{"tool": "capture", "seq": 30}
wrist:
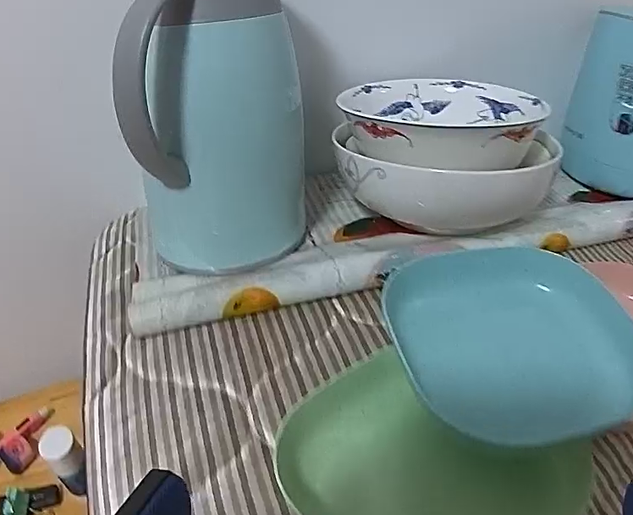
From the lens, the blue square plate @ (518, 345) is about twenty-eight centimetres away.
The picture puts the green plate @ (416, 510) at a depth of twenty-three centimetres.
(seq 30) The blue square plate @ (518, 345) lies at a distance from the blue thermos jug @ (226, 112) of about twenty-three centimetres.
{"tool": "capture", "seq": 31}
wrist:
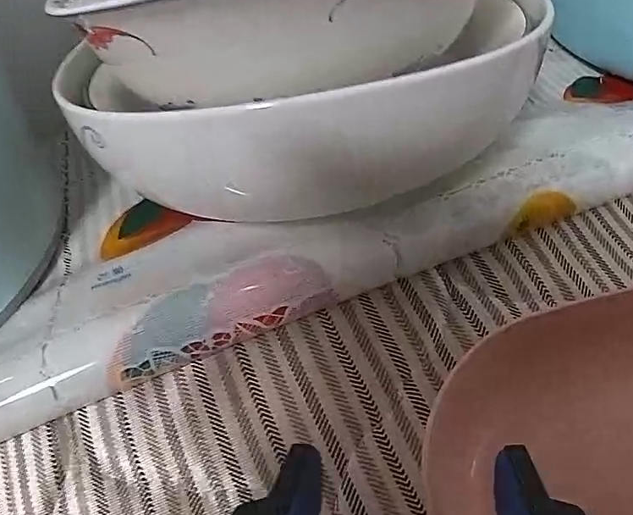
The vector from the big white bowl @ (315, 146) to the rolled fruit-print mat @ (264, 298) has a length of five centimetres.
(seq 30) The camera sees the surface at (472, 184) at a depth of thirty-five centimetres.
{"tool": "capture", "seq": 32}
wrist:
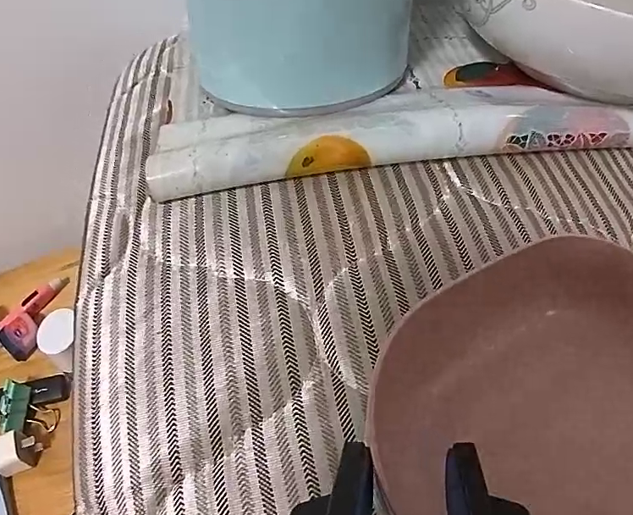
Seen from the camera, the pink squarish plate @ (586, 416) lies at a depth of fifteen centimetres.
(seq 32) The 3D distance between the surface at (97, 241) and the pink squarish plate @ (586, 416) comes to twenty-two centimetres.
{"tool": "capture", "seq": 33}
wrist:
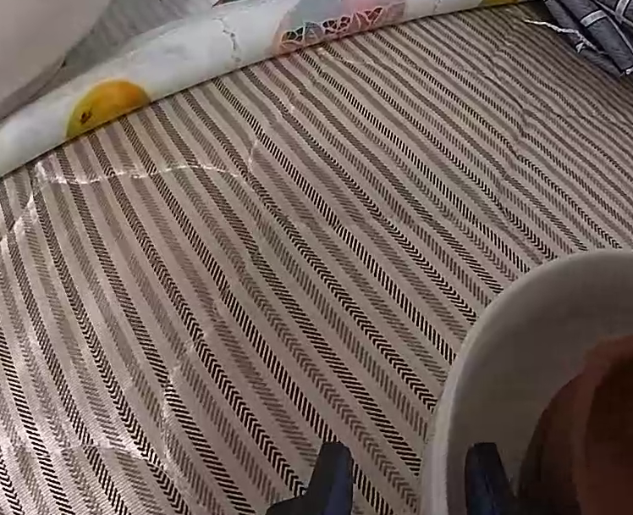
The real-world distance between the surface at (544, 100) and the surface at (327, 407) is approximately twenty centimetres.
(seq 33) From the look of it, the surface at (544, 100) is twenty-five centimetres from the camera.
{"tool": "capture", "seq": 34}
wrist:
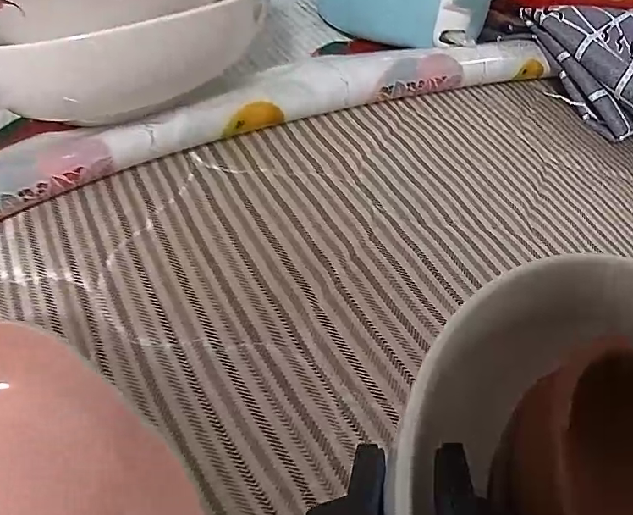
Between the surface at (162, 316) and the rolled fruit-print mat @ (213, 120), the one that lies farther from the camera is the rolled fruit-print mat @ (213, 120).
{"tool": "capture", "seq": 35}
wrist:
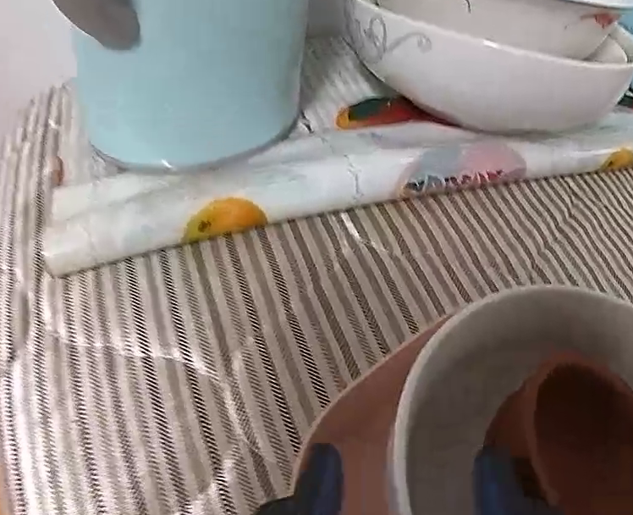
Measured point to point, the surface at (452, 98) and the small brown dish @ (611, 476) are twenty-one centimetres apart.
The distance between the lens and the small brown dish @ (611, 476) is twelve centimetres.
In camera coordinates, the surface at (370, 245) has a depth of twenty-five centimetres.
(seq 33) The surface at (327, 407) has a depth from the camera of fifteen centimetres.
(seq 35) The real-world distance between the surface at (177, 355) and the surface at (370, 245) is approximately ten centimetres.
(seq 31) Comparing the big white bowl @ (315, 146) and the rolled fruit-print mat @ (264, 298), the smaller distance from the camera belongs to the big white bowl.
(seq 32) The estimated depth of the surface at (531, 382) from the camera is fifteen centimetres.
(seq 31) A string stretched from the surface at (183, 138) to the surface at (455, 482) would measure eleven centimetres.
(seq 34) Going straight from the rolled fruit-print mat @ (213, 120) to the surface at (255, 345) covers thirteen centimetres.
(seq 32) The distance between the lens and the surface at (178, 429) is eighteen centimetres.
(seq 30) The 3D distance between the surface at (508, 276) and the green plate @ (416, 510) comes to sixteen centimetres.
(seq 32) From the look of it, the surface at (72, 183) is forty-three centimetres from the camera.
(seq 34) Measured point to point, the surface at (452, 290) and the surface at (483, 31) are thirty-one centimetres apart.
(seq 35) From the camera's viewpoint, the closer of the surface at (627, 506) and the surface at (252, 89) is the surface at (627, 506).
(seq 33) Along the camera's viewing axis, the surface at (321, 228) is nineteen centimetres out.
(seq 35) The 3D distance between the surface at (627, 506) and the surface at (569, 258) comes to seventeen centimetres.
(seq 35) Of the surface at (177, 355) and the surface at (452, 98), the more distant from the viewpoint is the surface at (452, 98).
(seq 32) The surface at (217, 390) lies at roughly nineteen centimetres from the camera.
